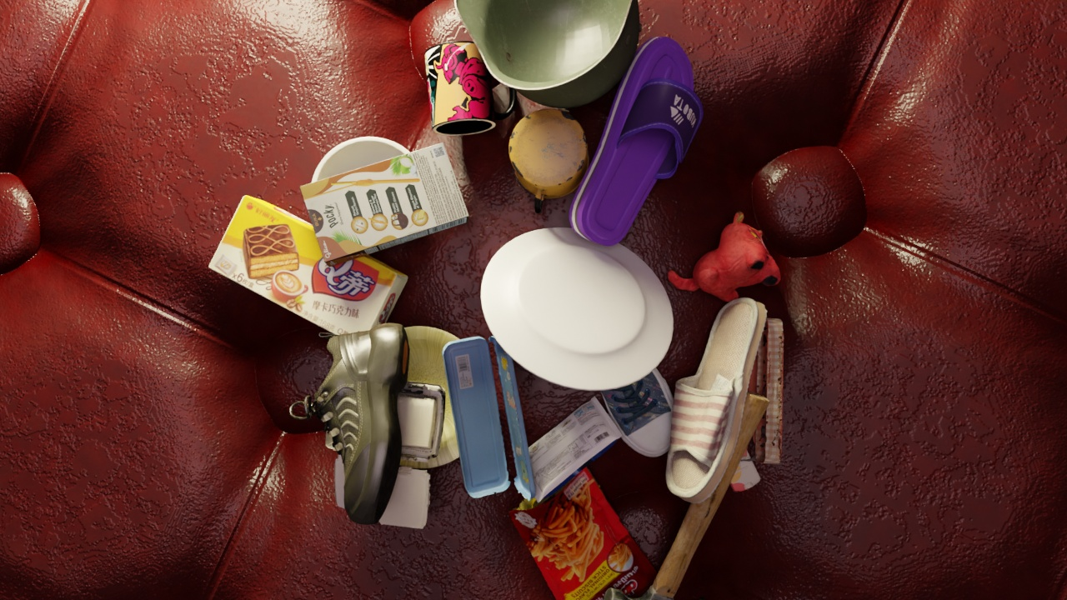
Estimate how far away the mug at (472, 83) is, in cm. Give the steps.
Edge pixels: (468, 41), (468, 135)
Physical span ≈ 12.1 cm
Span in pixels = 135 - 41 = 94 px
Focal length ≈ 760 px
Distance from the camera = focal length · physical span / span in pixels = 760 · 12.1 / 94 = 97.8 cm
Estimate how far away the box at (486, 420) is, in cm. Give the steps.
Edge pixels: (473, 336), (500, 492)
Physical span ≈ 19.6 cm
Span in pixels = √((500 - 473)² + (492 - 336)²) = 158 px
Distance from the camera = focal length · physical span / span in pixels = 760 · 19.6 / 158 = 94.3 cm
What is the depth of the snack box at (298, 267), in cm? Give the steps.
Edge pixels: (225, 229), (389, 316)
Physical span ≈ 24.4 cm
Span in pixels = √((389 - 225)² + (316 - 229)²) = 186 px
Distance from the camera = focal length · physical span / span in pixels = 760 · 24.4 / 186 = 99.7 cm
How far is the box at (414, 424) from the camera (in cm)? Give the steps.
Edge pixels: (409, 383), (409, 528)
Physical span ≈ 18.4 cm
Span in pixels = 528 - 383 = 145 px
Distance from the camera = focal length · physical span / span in pixels = 760 · 18.4 / 145 = 96.4 cm
